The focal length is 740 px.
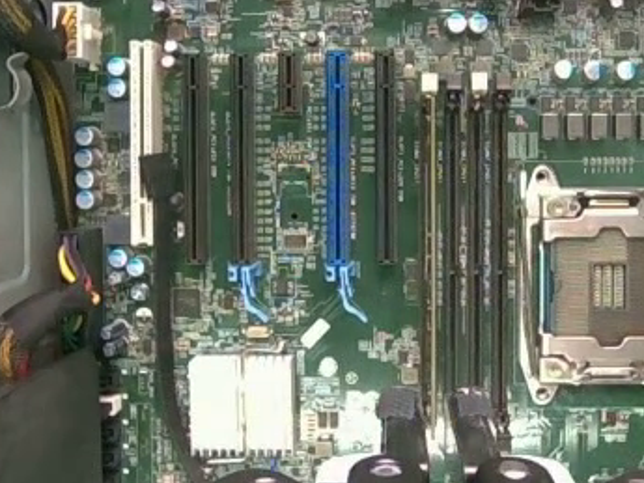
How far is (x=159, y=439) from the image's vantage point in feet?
1.11

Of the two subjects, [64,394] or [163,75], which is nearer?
[64,394]

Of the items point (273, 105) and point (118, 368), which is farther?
point (118, 368)

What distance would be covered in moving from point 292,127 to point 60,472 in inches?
6.26

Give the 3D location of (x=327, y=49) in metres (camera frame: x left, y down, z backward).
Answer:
(-0.003, -0.083, -0.312)

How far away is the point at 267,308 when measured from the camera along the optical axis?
1.075 ft

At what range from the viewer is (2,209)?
0.29 metres

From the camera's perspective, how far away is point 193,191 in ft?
1.04

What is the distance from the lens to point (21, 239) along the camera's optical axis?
0.30 meters

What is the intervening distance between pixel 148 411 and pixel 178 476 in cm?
3.2

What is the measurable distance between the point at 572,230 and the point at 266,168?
133mm

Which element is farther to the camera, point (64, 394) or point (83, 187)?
point (83, 187)

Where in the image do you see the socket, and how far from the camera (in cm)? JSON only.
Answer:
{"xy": [605, 282], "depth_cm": 30.8}

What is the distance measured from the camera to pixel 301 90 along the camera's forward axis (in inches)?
12.25

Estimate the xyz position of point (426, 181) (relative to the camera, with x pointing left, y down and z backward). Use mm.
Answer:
(-45, -26, -312)

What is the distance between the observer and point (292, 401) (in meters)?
0.32

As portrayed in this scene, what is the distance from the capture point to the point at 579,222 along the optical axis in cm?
30.3

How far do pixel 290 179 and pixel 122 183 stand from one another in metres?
0.07
